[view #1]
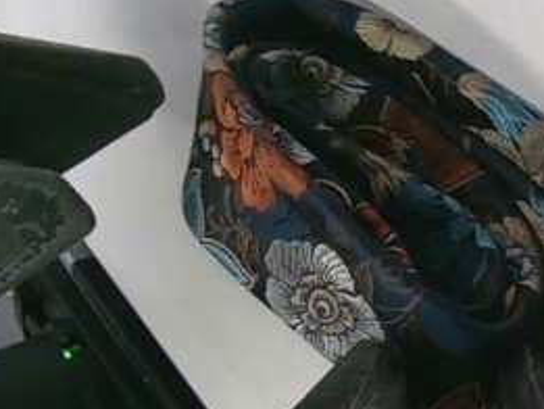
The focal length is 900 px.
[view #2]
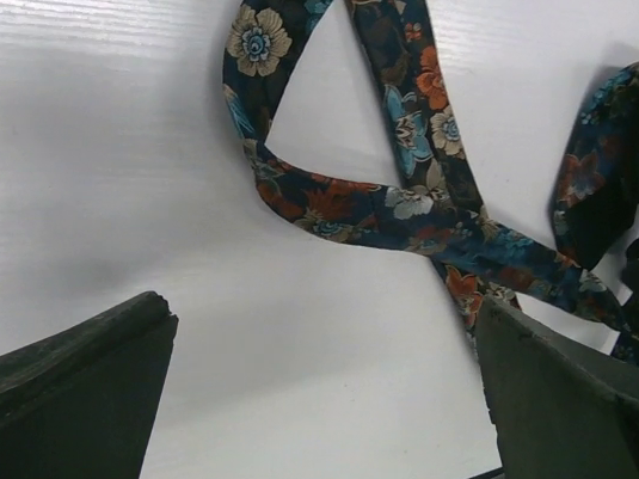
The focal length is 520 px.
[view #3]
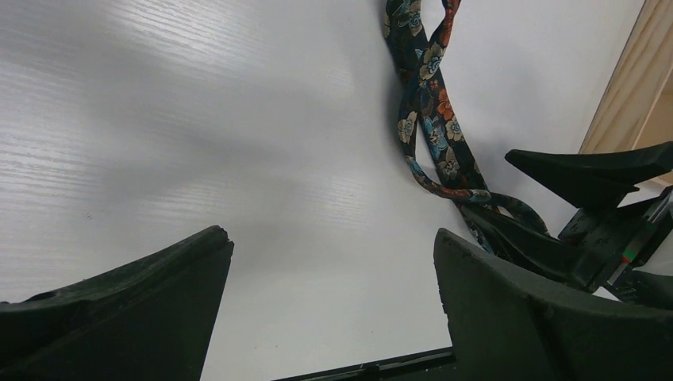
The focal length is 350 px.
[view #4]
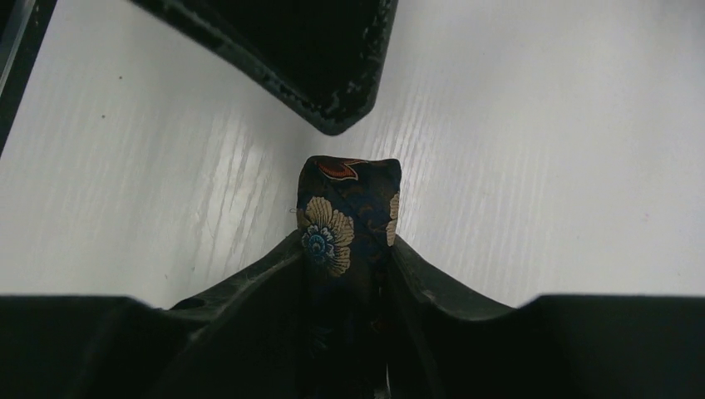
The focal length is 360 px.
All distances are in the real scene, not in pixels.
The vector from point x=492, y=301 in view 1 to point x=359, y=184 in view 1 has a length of three centimetres.
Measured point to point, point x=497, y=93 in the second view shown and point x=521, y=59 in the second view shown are two centimetres apart.
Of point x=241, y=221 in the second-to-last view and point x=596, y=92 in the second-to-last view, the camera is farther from point x=596, y=92 in the second-to-last view.
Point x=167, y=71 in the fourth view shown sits sixteen centimetres from the camera.
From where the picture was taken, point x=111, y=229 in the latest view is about fifteen centimetres away.
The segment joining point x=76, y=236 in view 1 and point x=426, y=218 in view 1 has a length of seven centimetres.
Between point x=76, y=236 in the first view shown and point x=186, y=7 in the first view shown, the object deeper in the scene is point x=186, y=7 in the first view shown.
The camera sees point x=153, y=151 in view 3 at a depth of eighteen centimetres.
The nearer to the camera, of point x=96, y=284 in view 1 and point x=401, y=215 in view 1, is point x=401, y=215 in view 1.
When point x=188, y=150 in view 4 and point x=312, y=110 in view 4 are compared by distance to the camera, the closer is point x=312, y=110 in view 4.
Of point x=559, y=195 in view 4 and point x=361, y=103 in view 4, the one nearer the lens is point x=361, y=103 in view 4.
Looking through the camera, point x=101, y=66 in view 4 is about sixteen centimetres away.
